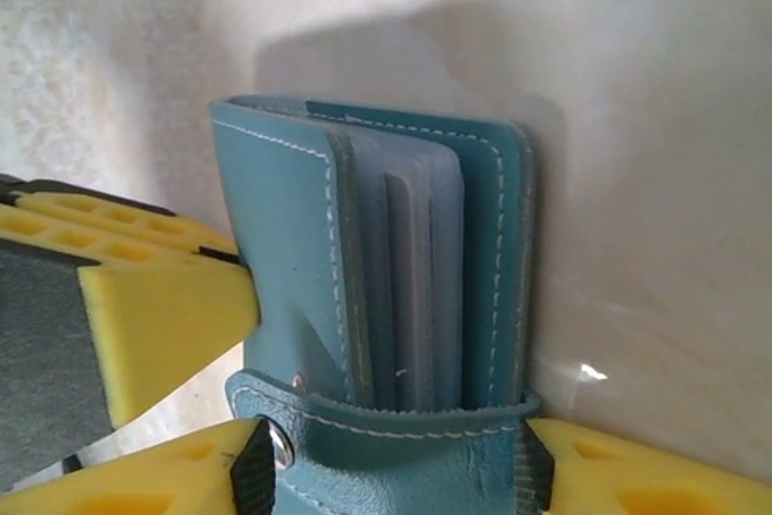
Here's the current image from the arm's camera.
### Compute the x-y correction (tool frame, no approach) needed to point the gripper at the snap strap @ x=400, y=477. Roughly is fine.
1 mm right and 4 mm down should do it.

